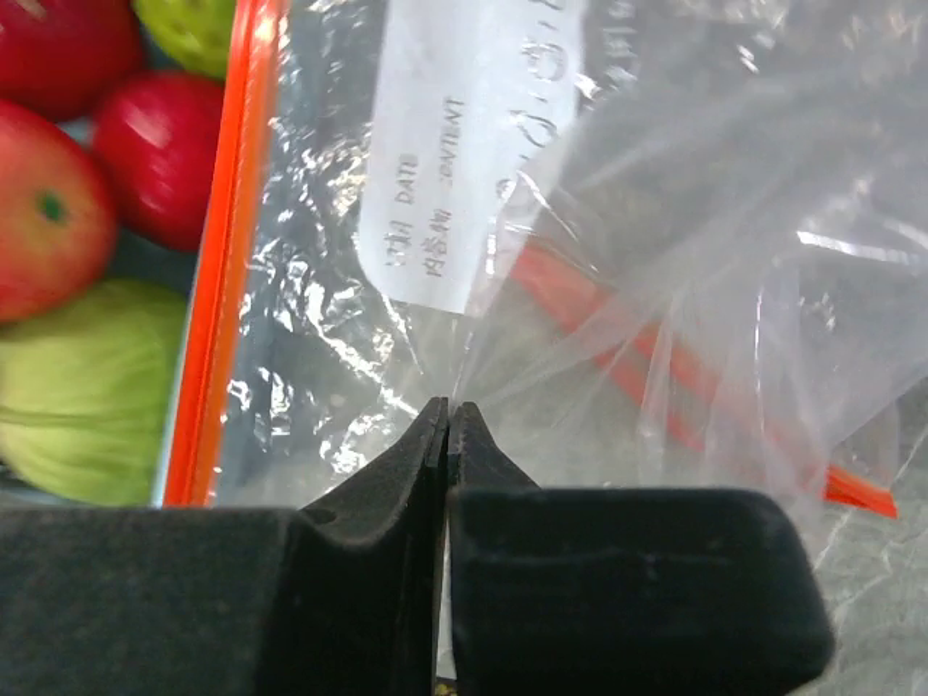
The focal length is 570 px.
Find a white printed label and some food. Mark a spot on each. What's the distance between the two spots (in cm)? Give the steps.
White printed label: pixel (479, 73), depth ≈ 13.8 cm
Food: pixel (89, 366), depth ≈ 21.2 cm
Offset across the image ≈ 16.4 cm
Depth offset = 21.2 - 13.8 = 7.4 cm
Total distance = √(offset across the image² + depth offset²) = √(16.4² + 7.4²) = 18.0 cm
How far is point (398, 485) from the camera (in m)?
0.089
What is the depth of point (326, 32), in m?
0.136
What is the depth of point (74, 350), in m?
0.212
